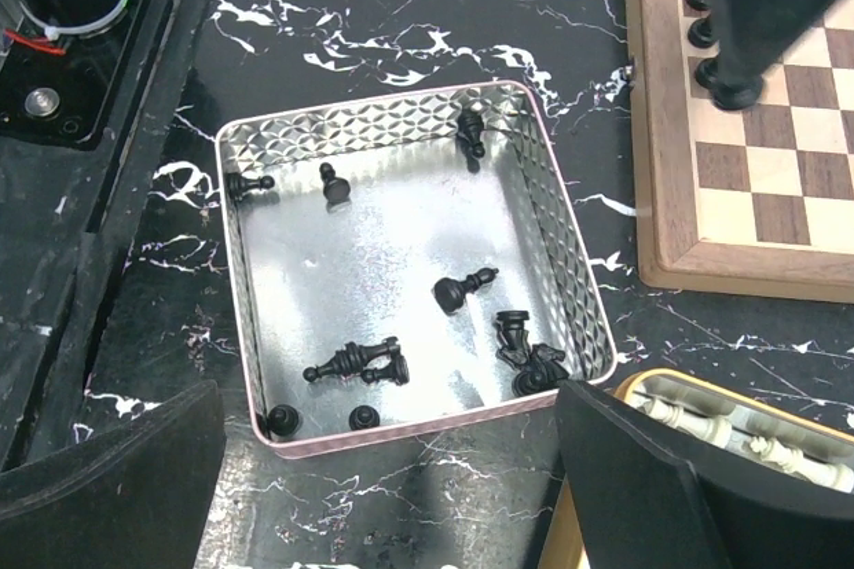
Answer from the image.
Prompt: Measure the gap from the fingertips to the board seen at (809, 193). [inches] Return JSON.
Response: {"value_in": 12.3}

